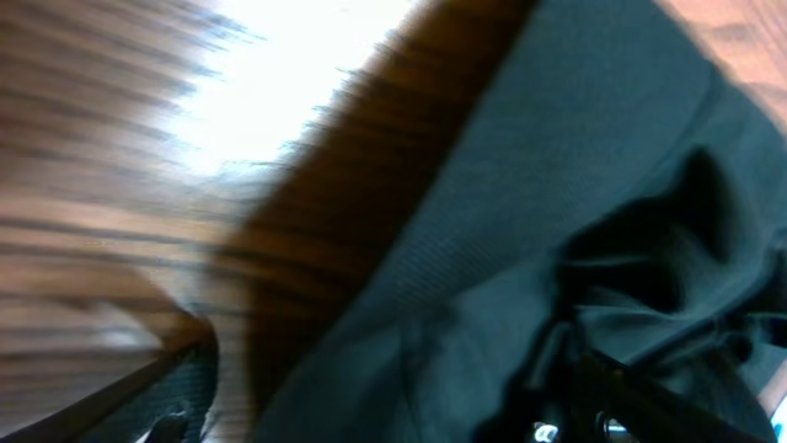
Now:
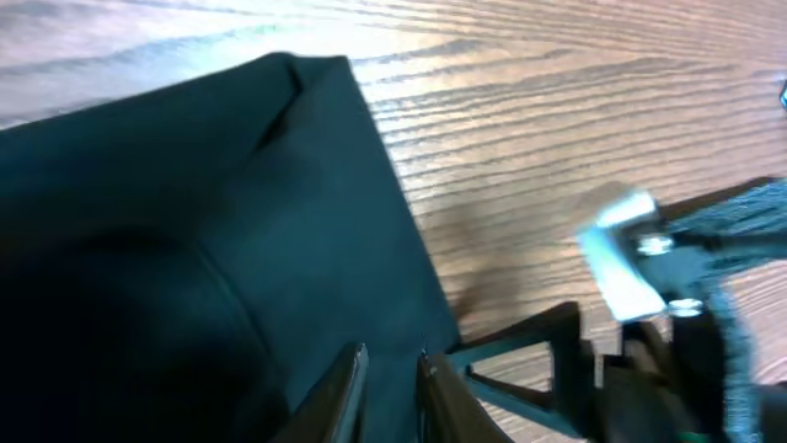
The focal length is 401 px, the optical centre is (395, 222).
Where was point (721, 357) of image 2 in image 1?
moved
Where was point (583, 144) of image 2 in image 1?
out of view
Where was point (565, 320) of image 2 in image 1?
moved
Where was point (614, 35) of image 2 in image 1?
out of view
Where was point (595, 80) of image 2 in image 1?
out of view
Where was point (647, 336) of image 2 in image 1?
moved
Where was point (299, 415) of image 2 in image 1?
on the gripper
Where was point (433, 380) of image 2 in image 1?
on the gripper
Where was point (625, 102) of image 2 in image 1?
out of view
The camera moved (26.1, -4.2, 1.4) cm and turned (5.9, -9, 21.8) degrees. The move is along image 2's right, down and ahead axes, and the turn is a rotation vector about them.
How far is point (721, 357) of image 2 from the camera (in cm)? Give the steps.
In image 1: it moved, so can't triangulate
Depth ≈ 13.1 cm
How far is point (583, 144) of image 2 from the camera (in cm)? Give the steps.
In image 1: out of view, so can't triangulate
Depth ≈ 26.0 cm
